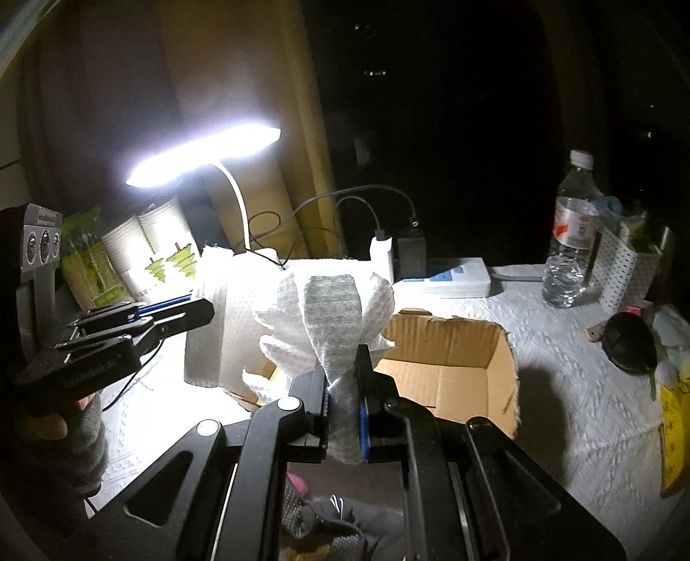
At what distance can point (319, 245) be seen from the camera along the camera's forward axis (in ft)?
2.082

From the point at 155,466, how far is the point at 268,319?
0.102 metres

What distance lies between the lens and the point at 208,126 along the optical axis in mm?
394

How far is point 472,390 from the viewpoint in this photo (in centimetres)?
24.1

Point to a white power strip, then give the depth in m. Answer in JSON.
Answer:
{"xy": [449, 278], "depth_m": 0.365}

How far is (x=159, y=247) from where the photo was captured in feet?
1.098

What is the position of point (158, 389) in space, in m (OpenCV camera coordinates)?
(-0.266, 0.156, 0.297)

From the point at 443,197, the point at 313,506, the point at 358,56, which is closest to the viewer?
the point at 313,506

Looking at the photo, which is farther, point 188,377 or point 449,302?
point 449,302

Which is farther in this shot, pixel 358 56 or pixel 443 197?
pixel 443 197

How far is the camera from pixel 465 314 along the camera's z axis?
1.101 ft

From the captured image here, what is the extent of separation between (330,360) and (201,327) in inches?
4.88

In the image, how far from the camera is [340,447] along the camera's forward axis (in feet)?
0.273

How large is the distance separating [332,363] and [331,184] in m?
0.508

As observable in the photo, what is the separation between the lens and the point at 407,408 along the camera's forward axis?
0.076m

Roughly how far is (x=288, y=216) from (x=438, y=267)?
1.111ft

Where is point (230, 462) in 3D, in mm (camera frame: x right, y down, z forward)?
(-33, 54, 61)

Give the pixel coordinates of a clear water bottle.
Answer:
(574, 233)

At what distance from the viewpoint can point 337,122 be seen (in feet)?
1.569
